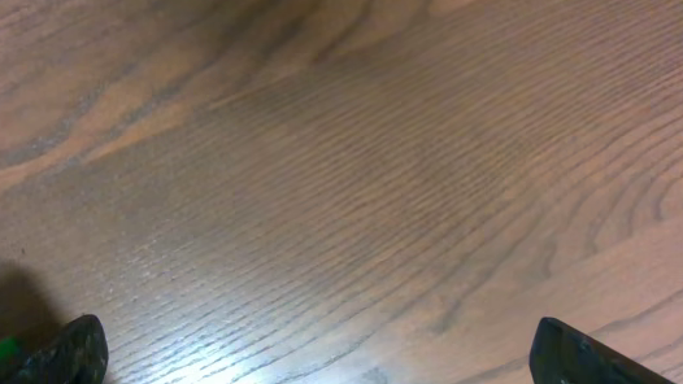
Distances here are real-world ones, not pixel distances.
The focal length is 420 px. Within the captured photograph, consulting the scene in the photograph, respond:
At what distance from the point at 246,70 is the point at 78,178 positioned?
11.2 centimetres

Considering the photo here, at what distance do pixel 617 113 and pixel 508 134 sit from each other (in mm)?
77

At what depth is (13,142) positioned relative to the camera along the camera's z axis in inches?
8.62

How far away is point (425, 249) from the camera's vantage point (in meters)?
0.260

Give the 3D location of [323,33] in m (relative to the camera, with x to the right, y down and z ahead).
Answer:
(-0.011, -0.094, 0.250)

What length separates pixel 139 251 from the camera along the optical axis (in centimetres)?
23.1

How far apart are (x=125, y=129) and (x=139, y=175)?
0.090ft

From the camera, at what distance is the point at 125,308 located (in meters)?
0.229

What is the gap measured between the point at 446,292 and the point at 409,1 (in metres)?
0.179

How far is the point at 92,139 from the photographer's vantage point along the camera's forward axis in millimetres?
227

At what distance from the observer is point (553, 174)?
0.904 feet

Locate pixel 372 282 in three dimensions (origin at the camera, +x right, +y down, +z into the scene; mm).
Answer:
(18, 55, 255)

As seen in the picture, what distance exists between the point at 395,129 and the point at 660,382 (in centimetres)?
20.0

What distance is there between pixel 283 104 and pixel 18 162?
0.150 meters

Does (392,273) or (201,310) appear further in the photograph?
(392,273)

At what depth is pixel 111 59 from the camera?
22.9 centimetres

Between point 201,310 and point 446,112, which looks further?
point 446,112

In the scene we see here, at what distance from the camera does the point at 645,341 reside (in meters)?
0.288

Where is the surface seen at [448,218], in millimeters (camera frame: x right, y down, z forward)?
(65, 17, 263)

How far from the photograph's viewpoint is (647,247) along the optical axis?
28.8cm

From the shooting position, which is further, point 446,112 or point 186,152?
point 446,112
